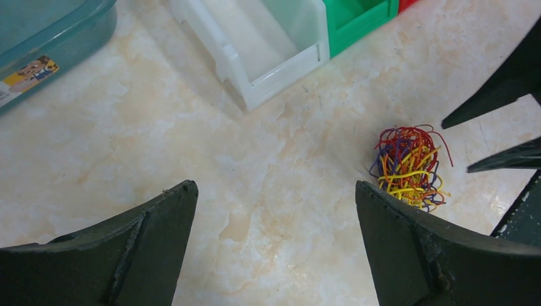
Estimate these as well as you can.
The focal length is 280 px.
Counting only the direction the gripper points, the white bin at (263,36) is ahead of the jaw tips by 25.7 centimeters.
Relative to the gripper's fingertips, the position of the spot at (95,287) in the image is lower.
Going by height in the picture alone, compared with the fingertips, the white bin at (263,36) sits higher.
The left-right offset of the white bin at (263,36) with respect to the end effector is 1.5 centimeters to the left.
